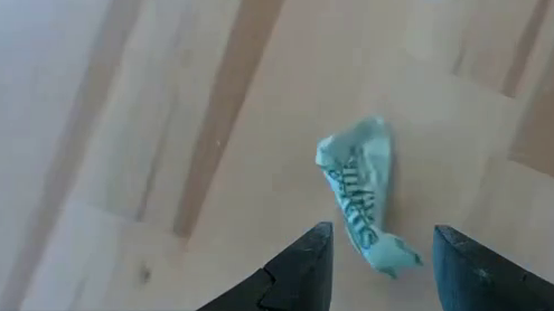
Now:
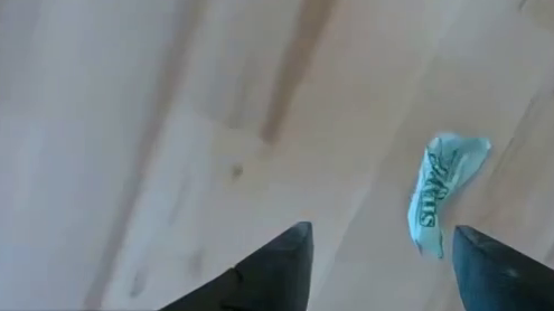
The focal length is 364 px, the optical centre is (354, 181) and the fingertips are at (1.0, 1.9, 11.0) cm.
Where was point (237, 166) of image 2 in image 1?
[146, 267]
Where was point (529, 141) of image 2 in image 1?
[492, 212]
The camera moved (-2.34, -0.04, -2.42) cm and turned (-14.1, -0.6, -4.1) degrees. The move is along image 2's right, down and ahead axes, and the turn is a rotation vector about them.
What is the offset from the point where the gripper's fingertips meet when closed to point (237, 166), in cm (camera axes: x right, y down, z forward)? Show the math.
Same point in image 1: (146, 267)
Lens distortion: small
With the camera's turn undone = (146, 267) rotated by (14.1, 0.6, 4.1) degrees = (153, 161)
Shift in x = 153 - 237 = -84 px
Pixels from centre = 153 - 354 = -201 px
Depth = (focal length × move right - pixels from centre × move ahead) / shift = (364 × (-2.34) - (-201) × (-2.42)) / (-84) = (-851.76 - 486.42) / (-84) = -1338.18 / (-84) = 15.9 cm
Right of the camera = (x - centre x) × depth / focal length = (237 - 354) × 15.9 / 364 = -5.1 cm
Down from the camera = (y - centre y) × depth / focal length = (166 - 181) × 15.9 / 364 = -0.7 cm
Offset = (right, down, depth) - fingertips = (-5.1, -0.7, 15.9) - (1.0, 1.9, 11.0) = (-6.1, -2.6, 4.9) cm
Is that point where the fingertips would close? no
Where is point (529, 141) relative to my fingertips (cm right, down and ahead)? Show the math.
Same point in image 1: (492, 212)
Lens distortion: small
With the camera's turn undone = (492, 212) rotated by (14.1, 0.6, 4.1) degrees = (498, 132)
Shift in x = 498 - 529 = -31 px
Pixels from centre = 498 - 354 = 144 px
Depth = (focal length × move right - pixels from centre × move ahead) / shift = (364 × (-2.34) - 144 × (-2.42)) / (-31) = (-851.76 - (-348.48)) / (-31) = -503.28 / (-31) = 16.2 cm
Right of the camera = (x - centre x) × depth / focal length = (529 - 354) × 16.2 / 364 = 7.8 cm
Down from the camera = (y - centre y) × depth / focal length = (141 - 181) × 16.2 / 364 = -1.8 cm
Offset = (right, down, depth) - fingertips = (7.8, -1.8, 16.2) - (1.0, 1.9, 11.0) = (6.8, -3.7, 5.2) cm
Is that point where the fingertips would close? no
